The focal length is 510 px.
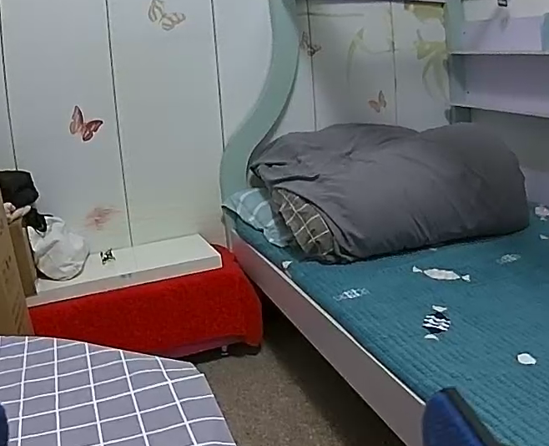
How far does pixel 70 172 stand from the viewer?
1777 millimetres

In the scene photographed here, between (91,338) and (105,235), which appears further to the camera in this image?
(105,235)

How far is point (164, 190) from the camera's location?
1.932 metres

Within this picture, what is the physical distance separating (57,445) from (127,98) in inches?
62.79

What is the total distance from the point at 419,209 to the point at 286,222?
409 millimetres

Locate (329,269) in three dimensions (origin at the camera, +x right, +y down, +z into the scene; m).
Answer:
(0.161, 0.132, 1.468)

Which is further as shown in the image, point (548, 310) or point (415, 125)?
point (415, 125)

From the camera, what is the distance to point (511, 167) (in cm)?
163.3

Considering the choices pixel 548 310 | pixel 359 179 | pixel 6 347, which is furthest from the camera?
pixel 359 179

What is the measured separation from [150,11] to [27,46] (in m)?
0.469

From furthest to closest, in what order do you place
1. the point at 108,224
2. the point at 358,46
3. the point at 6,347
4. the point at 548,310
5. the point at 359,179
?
the point at 358,46
the point at 108,224
the point at 359,179
the point at 548,310
the point at 6,347

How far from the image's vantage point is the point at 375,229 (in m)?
1.484

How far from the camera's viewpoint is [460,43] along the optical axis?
2.212 metres

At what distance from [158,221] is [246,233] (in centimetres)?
36.0

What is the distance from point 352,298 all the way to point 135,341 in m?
0.784

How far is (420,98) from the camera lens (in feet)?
7.381

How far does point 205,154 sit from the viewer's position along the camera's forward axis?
196.0cm

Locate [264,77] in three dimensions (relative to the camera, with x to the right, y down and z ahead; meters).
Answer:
(-0.030, -0.575, 1.972)

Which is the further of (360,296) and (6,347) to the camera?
(360,296)

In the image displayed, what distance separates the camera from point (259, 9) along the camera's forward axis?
6.230 ft

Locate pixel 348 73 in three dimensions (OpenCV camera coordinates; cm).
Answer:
(32.0, -62.8, 209.5)

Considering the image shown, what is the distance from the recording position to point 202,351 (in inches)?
69.20

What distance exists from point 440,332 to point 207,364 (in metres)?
0.981
